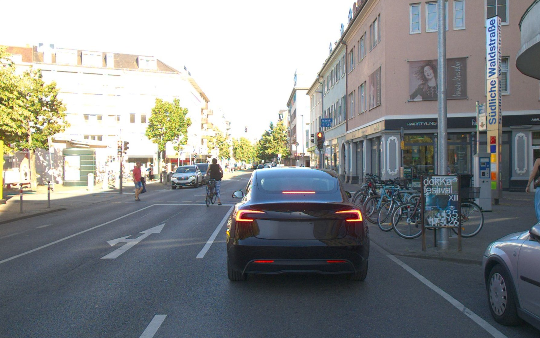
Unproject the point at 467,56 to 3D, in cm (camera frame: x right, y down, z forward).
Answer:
(1049, -571, 2580)

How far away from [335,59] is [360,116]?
12587mm

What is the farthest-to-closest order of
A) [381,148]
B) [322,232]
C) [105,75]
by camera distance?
1. [105,75]
2. [381,148]
3. [322,232]

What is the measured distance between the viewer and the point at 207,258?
809cm

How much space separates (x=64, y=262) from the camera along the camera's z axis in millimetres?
7963

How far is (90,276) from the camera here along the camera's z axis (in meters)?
6.88

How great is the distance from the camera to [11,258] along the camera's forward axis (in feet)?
28.2

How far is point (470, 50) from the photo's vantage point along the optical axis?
84.5ft

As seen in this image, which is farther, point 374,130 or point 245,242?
point 374,130

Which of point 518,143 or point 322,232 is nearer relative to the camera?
point 322,232

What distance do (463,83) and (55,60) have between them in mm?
70711

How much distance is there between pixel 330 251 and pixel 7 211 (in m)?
15.1

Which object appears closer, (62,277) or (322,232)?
(322,232)

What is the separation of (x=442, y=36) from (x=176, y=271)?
5.81 metres

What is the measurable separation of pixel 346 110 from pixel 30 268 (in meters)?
34.9

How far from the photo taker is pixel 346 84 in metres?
40.0

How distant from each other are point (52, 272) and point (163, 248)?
7.36 feet

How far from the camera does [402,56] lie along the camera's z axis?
88.4 feet

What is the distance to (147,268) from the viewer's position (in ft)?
24.2

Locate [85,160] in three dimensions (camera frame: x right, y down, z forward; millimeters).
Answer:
(-13704, -646, 36894)

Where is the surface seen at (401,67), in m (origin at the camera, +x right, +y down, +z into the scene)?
(7.30, -5.33, 26.97)

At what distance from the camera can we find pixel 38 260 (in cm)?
826

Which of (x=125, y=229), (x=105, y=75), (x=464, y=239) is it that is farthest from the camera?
(x=105, y=75)
